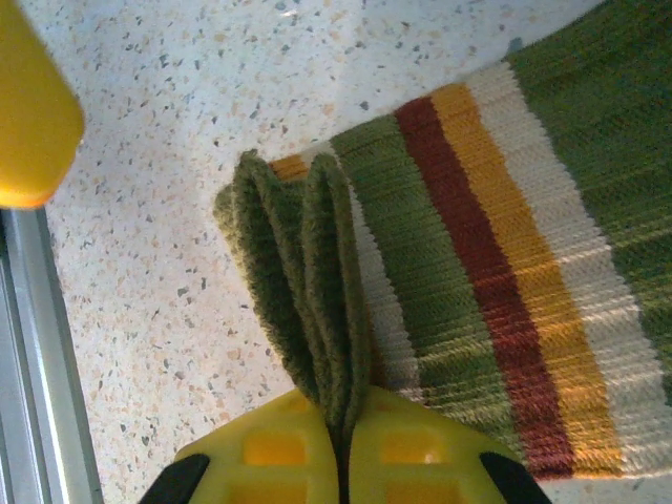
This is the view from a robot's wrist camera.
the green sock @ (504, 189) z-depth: 4 in
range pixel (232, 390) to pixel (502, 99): 5 in
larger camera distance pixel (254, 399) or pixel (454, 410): Pixel (254, 399)
